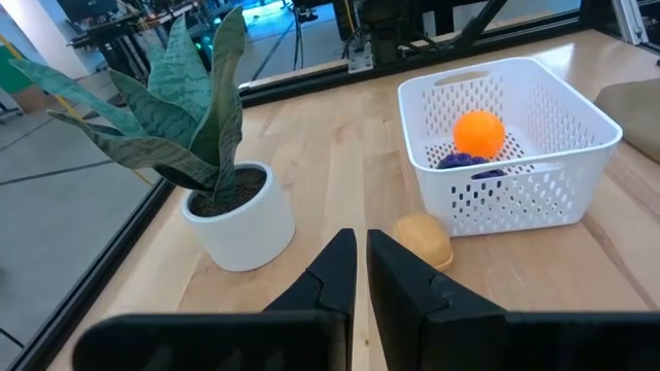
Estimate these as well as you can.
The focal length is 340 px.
Operator: Please tell me the depth of point (270, 57) as seen from the camera. Give it in centimeters. Just the number.
Robot: 357.8
Operator: What is the depth value of point (409, 269) (centimeters)? Just the number.
Robot: 7.6
Operator: Say the depth of point (503, 223). Give it in centimeters. Just the number.
Robot: 28.1
Operator: Is point (337, 306) less than 3 cm away from where the picture was taken?
Robot: No.
